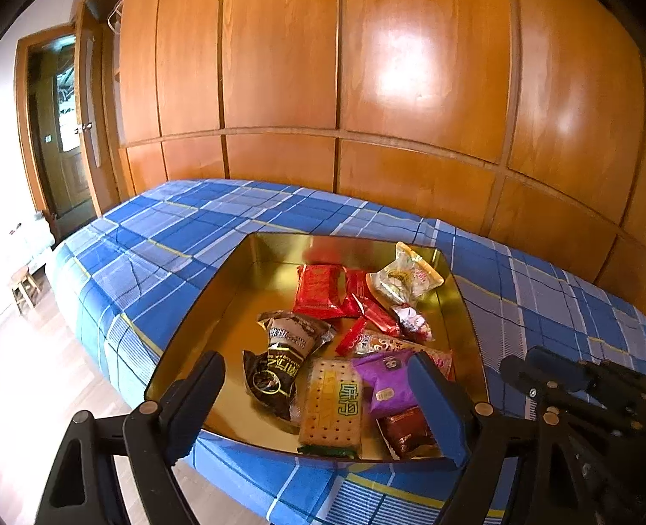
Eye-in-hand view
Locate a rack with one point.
The camera can't see the rack from here.
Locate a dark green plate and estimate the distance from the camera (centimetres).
I'd need a view that shows the dark green plate, and this one doesn't.
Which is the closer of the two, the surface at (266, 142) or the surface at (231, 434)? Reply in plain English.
Closer: the surface at (231, 434)
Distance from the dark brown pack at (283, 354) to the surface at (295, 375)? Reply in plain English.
Looks like 2.0 centimetres.
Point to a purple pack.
(386, 384)
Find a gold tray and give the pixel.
(232, 307)
